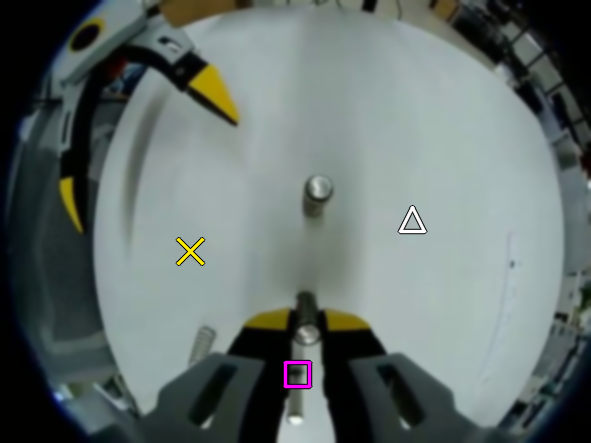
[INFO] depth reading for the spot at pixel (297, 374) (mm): 135
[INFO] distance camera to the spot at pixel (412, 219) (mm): 154
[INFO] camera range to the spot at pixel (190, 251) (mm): 147
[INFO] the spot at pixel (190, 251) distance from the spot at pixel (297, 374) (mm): 143
